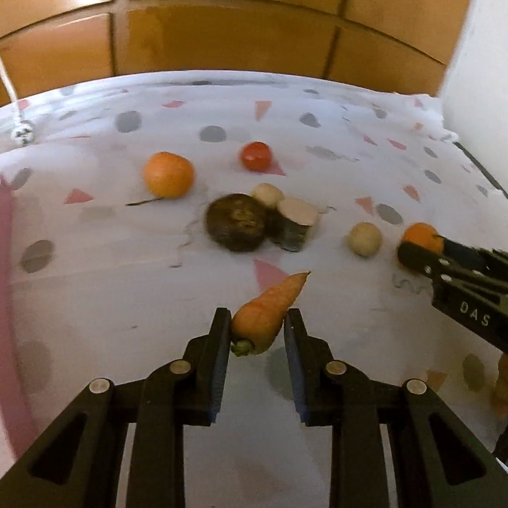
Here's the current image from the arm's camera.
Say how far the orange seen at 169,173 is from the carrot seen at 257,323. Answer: roughly 129 millimetres
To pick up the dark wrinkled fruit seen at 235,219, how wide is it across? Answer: roughly 40 millimetres
